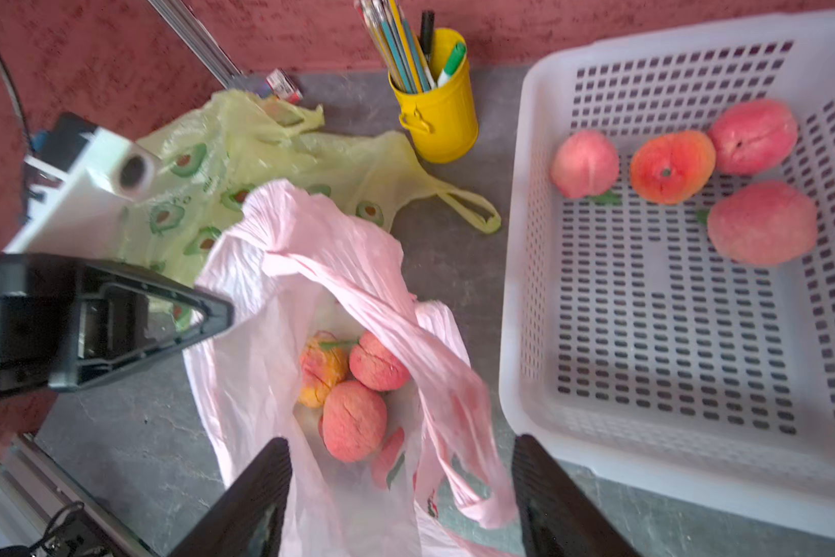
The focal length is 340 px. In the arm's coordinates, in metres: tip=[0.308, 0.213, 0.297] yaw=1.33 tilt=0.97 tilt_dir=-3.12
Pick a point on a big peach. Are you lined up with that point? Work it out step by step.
Big peach: at (673, 163)
Spot straight below the gripper: (496, 449)
Error right in the image: about 0.190 m
Error up in the image: about 0.222 m
Image right, in the arm's axes = (cos(yaw), sin(yaw)) = (cos(1.33), sin(1.33)) = (0.238, 0.971)
Image up, in the arm's axes = (-sin(yaw), cos(yaw)) = (-0.971, 0.238)
Move = error right * image right + error up * image up = 0.190 * (0.238, 0.971) + 0.222 * (-0.971, 0.238) = (-0.170, 0.237) m
Goal = tip + move = (0.308, 0.213) + (-0.170, 0.237) = (0.138, 0.450) m
Length of the move = sqrt((-0.170)^2 + 0.237^2) = 0.292 m
Lined up (within 0.02 m)? 0.292 >= 0.02, so no
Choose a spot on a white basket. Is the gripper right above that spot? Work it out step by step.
White basket: at (693, 373)
Spot straight below the gripper: (496, 449)
Error right in the image: about 0.175 m
Error up in the image: about 0.058 m
Image right, in the arm's axes = (cos(yaw), sin(yaw)) = (cos(1.33), sin(1.33)) = (0.238, 0.971)
Image up, in the arm's axes = (-sin(yaw), cos(yaw)) = (-0.971, 0.238)
Move = error right * image right + error up * image up = 0.175 * (0.238, 0.971) + 0.058 * (-0.971, 0.238) = (-0.015, 0.184) m
Goal = tip + move = (0.308, 0.213) + (-0.015, 0.184) = (0.293, 0.397) m
Length of the move = sqrt((-0.015)^2 + 0.184^2) = 0.185 m
Lined up (within 0.02 m)? 0.185 >= 0.02, so no
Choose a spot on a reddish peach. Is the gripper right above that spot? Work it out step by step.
Reddish peach: at (762, 224)
Spot straight below the gripper: (496, 449)
Error right in the image: about 0.231 m
Error up in the image: about 0.155 m
Image right, in the arm's axes = (cos(yaw), sin(yaw)) = (cos(1.33), sin(1.33)) = (0.238, 0.971)
Image up, in the arm's axes = (-sin(yaw), cos(yaw)) = (-0.971, 0.238)
Move = error right * image right + error up * image up = 0.231 * (0.238, 0.971) + 0.155 * (-0.971, 0.238) = (-0.096, 0.261) m
Goal = tip + move = (0.308, 0.213) + (-0.096, 0.261) = (0.212, 0.474) m
Length of the move = sqrt((-0.096)^2 + 0.261^2) = 0.278 m
Lined up (within 0.02 m)? 0.278 >= 0.02, so no
